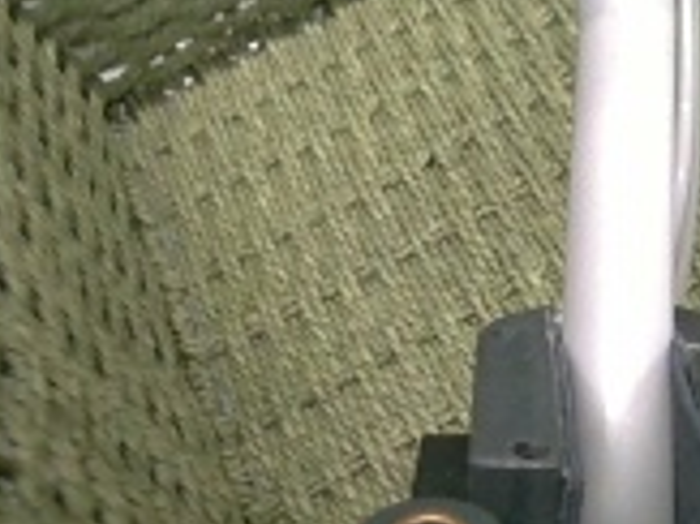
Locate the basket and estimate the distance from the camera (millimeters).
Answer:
(6,354), 168 millimeters

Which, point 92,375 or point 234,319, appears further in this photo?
point 234,319

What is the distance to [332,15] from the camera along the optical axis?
327 mm

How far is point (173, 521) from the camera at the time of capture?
7.64 inches

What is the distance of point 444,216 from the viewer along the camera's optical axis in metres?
0.272

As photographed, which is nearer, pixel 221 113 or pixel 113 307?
pixel 113 307

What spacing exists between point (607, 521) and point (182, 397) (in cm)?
17.4

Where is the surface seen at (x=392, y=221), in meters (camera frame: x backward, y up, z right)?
(-0.277, 0.012, 0.014)

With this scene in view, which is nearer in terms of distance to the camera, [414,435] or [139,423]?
[139,423]

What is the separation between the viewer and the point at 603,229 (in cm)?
9.6

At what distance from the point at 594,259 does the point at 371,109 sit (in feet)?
0.692

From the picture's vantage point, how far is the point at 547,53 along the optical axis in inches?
11.37

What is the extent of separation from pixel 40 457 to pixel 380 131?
167 mm

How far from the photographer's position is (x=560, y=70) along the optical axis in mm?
284

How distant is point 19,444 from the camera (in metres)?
0.154

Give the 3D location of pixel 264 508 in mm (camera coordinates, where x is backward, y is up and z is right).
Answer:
(-244, -64, -22)

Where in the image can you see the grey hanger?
(616,225)

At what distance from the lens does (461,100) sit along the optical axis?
291mm

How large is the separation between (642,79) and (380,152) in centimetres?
19.6
